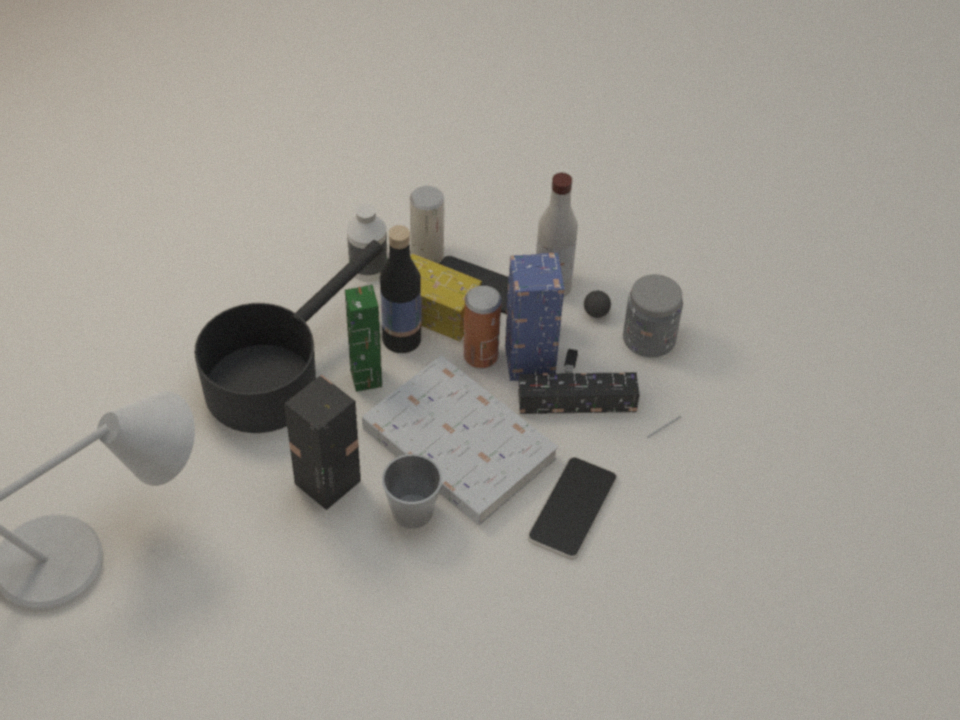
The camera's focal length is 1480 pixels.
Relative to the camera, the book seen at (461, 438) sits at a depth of 2.10 meters.
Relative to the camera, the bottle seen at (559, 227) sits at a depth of 2.19 meters.
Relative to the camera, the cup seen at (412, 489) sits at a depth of 2.06 meters.
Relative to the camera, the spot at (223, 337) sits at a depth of 2.18 meters.
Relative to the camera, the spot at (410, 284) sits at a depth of 2.12 meters.
